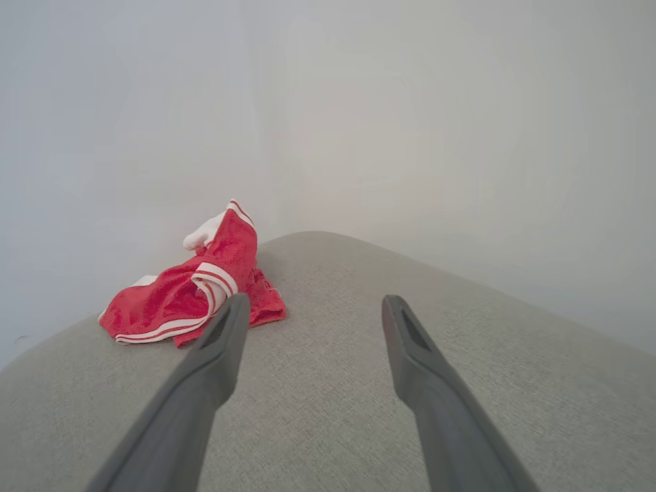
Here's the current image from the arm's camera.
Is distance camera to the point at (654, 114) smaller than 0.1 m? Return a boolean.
false
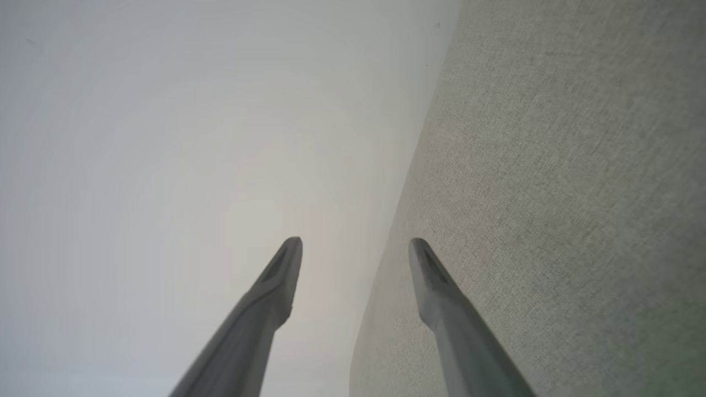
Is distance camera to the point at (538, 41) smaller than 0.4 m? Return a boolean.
true
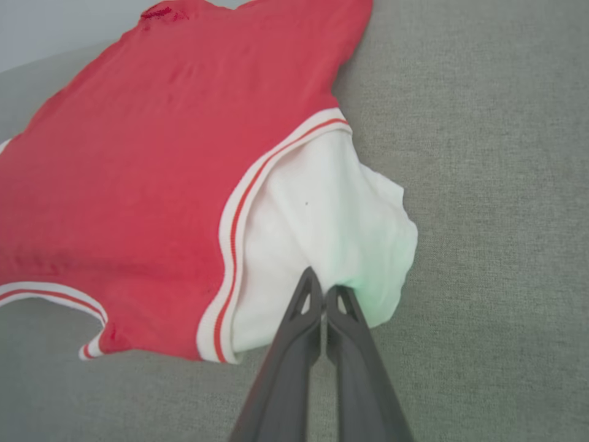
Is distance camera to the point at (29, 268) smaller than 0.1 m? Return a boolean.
false
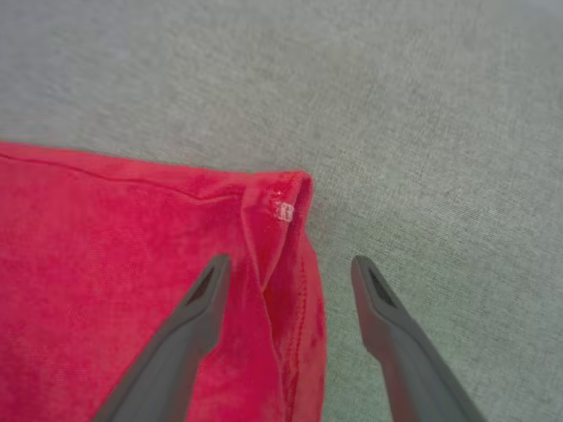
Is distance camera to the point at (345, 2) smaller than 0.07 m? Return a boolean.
false
